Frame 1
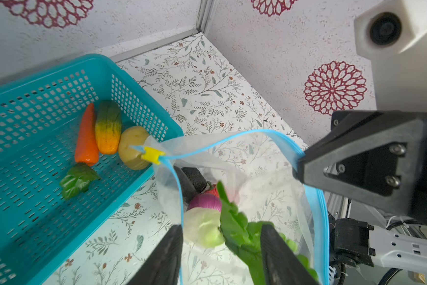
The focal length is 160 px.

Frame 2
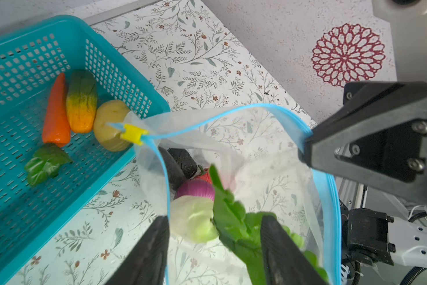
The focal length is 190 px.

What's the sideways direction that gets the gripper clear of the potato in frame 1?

right

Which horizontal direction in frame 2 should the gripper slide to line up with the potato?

left

